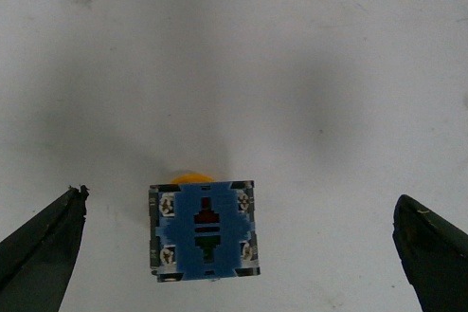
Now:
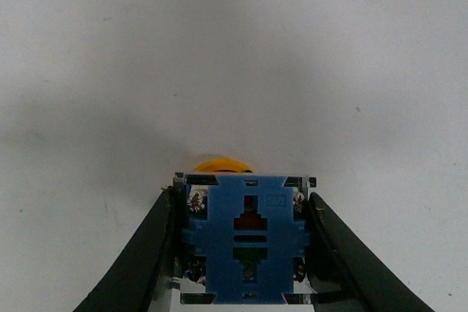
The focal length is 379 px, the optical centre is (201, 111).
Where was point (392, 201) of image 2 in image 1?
[347, 208]
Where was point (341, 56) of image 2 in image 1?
[308, 87]
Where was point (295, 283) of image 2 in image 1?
moved
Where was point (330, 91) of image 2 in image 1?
[298, 116]
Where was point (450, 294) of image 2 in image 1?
[393, 286]
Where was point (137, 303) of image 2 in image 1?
on the gripper
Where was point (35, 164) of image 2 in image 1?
[47, 171]
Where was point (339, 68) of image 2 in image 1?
[306, 97]
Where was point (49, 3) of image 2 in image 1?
[63, 33]
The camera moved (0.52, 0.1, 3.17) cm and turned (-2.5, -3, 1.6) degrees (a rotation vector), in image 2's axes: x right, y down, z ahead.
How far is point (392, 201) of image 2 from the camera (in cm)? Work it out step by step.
Match in image 1: (347, 208)
Lens distortion: small
With the camera's turn undone = (347, 208) rotated by (2.5, 3, -1.6) degrees = (371, 188)
Shift in x = 371 − 392 = -21 px
Pixels from centre = 371 − 201 = 170 px
Depth = (focal length × move right − pixels from centre × move ahead) / shift = (379 × 0.52 − 170 × 3.17) / (-21) = (197.08 − 538.9) / (-21) = -341.82 / (-21) = 16.3 cm
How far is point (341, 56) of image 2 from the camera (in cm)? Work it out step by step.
Match in image 1: (308, 87)
Lens distortion: small
With the camera's turn undone = (308, 87) rotated by (2.5, 3, -1.6) degrees = (329, 66)
Shift in x = 329 − 341 = -12 px
Pixels from centre = 329 − 201 = 128 px
Depth = (focal length × move right − pixels from centre × move ahead) / shift = (379 × 0.52 − 128 × 3.17) / (-12) = (197.08 − 405.76) / (-12) = -208.68 / (-12) = 17.4 cm
